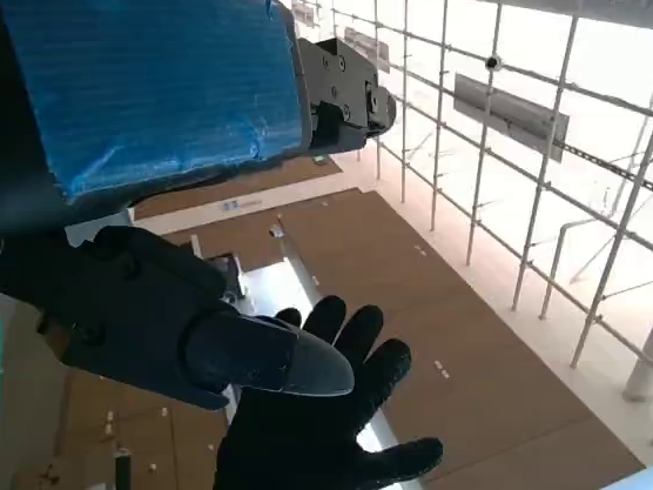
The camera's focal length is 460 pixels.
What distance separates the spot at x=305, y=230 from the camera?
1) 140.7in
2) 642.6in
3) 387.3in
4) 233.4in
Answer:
1
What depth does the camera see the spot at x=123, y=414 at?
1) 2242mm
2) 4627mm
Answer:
1
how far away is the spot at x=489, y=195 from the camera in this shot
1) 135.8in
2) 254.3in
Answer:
1
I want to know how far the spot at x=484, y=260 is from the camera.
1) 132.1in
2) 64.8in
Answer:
1
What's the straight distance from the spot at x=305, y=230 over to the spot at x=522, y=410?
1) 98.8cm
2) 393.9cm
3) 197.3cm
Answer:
3
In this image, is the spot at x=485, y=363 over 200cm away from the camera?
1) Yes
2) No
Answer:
1
